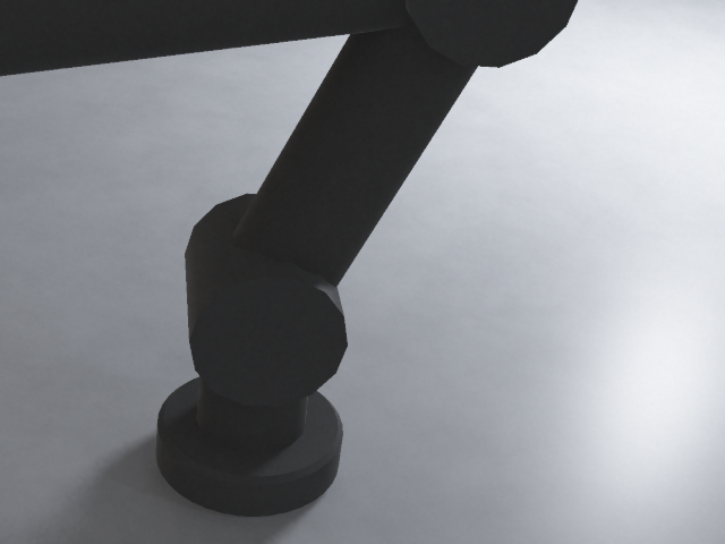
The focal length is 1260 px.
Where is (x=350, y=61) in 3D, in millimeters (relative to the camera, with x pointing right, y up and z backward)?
(-7, 123, -737)

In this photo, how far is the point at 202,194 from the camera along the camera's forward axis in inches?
48.48

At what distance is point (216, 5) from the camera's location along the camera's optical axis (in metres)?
0.665

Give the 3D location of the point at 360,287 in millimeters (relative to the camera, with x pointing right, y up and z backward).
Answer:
(-2, -14, -1117)

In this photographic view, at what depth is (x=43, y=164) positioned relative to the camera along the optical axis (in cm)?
124.5

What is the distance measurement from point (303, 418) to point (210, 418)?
0.064 metres

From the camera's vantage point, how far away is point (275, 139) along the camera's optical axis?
1.358 meters

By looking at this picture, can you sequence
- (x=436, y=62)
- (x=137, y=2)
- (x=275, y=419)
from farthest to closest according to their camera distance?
1. (x=275, y=419)
2. (x=436, y=62)
3. (x=137, y=2)

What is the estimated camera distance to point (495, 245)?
1.213 meters

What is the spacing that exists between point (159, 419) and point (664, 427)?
0.395 metres

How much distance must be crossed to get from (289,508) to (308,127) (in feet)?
0.858

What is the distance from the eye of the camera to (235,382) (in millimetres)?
796

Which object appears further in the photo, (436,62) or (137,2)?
(436,62)

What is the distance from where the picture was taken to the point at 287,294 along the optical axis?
0.767 m

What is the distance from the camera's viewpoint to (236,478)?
2.713 ft

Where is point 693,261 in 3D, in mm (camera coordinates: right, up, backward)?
(323, 10, -1233)

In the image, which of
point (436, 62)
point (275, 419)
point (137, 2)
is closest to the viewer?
point (137, 2)

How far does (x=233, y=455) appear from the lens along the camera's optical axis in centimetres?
84.5

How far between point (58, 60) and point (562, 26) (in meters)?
0.275

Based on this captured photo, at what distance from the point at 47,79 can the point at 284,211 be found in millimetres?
745

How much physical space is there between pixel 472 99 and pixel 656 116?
0.747 ft

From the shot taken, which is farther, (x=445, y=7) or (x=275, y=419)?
(x=275, y=419)
